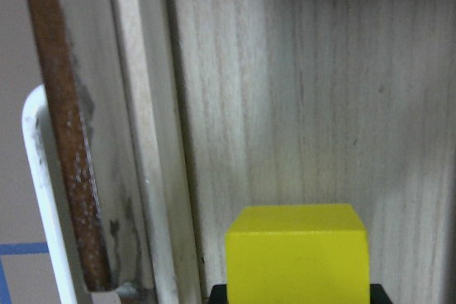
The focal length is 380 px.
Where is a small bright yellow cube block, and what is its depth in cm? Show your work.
Position in the image: (298, 258)
Opposite edges: (228, 287), (369, 283)
Apparent size = √((369 − 228)² + (287 − 283)²) = 141 px
True size ≈ 4.8 cm
Distance = focal length × true size ÷ apparent size = 380 × 4.8 ÷ 141 = 12.9 cm
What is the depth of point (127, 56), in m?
0.130
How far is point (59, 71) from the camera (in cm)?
10.3
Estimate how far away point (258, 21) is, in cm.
16.4
